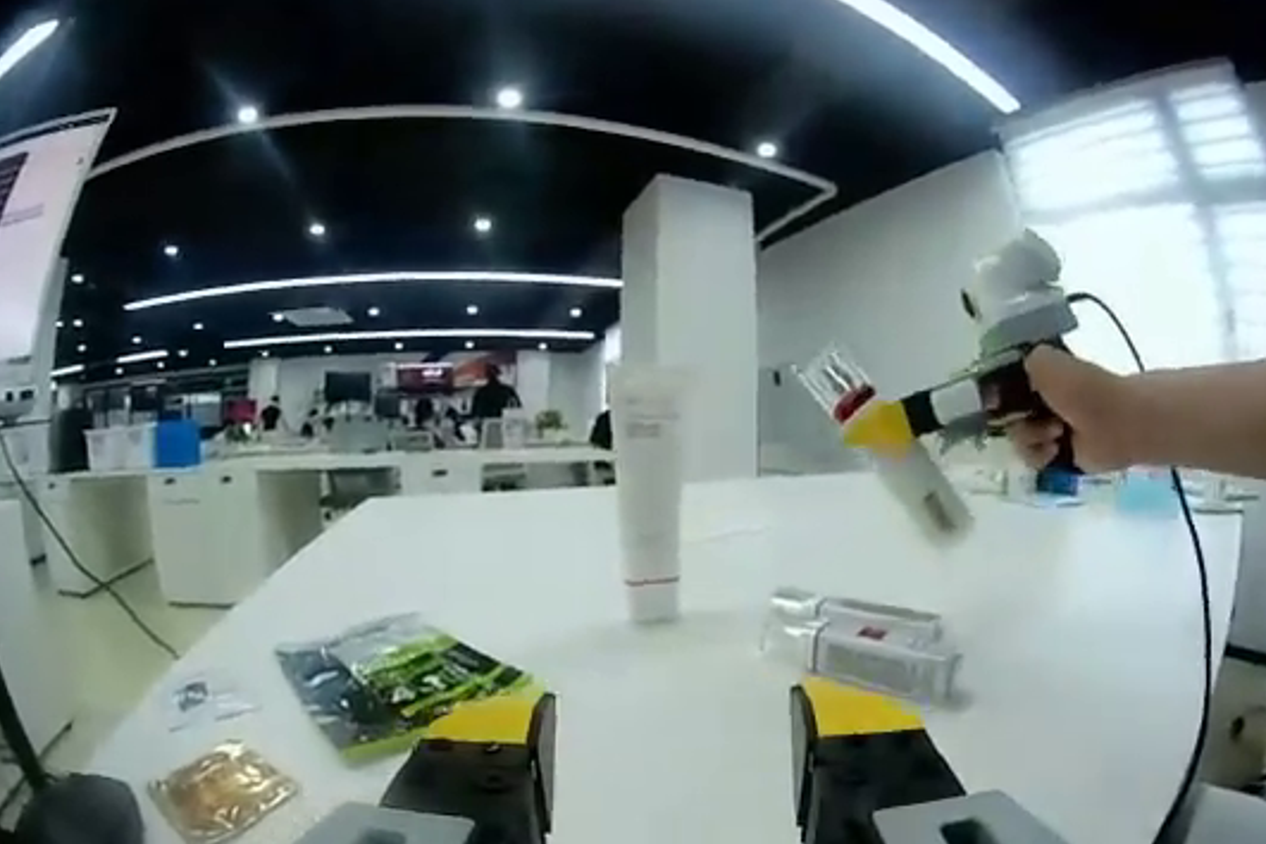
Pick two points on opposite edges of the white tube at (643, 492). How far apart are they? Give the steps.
Actual size ≈ 4.3 cm
Edge pixels: (618, 492), (680, 492)
Size in the image = 680 − 618 = 62 px
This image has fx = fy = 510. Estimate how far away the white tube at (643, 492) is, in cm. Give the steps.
Depth = focal length × actual size ÷ size in the image = 510 × 4.3 ÷ 62 = 35.4 cm
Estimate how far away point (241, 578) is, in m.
1.762
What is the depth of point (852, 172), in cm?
284.2
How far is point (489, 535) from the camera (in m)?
0.638
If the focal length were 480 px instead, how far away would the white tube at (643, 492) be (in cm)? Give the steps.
Depth = focal length × actual size ÷ size in the image = 480 × 4.3 ÷ 62 = 33.3 cm
